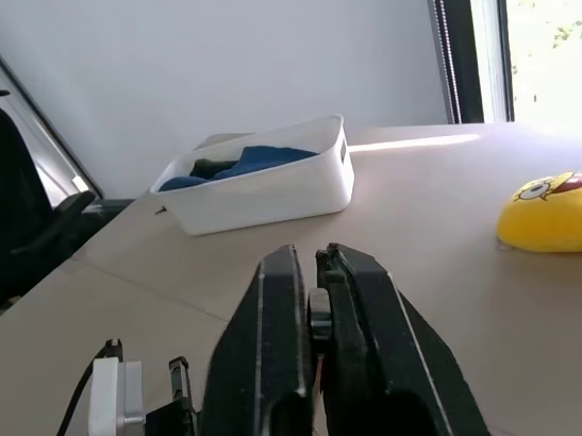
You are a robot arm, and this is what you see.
Q1. Estimate how far the yellow cartoon-face plush at x=560, y=212 lies from point x=71, y=262 in the physical scene.
A1. 676 mm.

Q2. camera to point x=331, y=189 distance pls
A2. 467 mm.

Q3. How far away from the viewer does the yellow cartoon-face plush at x=560, y=212 sit?
A3. 328 mm.

Q4. Estimate how far from the lens point x=515, y=246 is.
A4. 351 mm.

Q5. Which one's further back, point x=535, y=214 or point x=439, y=30?
A5. Point x=439, y=30.

